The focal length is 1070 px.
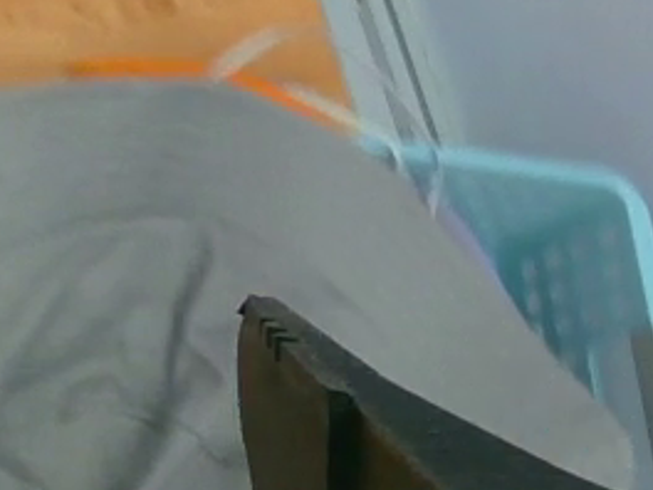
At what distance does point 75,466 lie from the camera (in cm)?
36.4

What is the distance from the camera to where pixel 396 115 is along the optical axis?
58.5 centimetres

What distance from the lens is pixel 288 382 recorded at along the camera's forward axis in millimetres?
123

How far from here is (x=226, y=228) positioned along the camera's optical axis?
1.284ft

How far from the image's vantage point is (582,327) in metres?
0.495

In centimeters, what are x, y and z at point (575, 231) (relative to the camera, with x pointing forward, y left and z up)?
(50.1, -10.2, 0.7)

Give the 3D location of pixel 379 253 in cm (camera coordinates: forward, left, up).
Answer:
(43.3, -1.8, -0.3)

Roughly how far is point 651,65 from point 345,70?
0.138m

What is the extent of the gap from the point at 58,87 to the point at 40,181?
0.032 metres

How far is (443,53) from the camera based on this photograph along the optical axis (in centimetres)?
61.5

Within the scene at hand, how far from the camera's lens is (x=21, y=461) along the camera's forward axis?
357mm

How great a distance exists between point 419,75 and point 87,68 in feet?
0.672

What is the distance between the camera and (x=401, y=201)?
44.1cm

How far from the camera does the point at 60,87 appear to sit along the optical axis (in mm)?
339

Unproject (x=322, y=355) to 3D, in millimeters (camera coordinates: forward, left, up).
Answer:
(124, 1, -12)
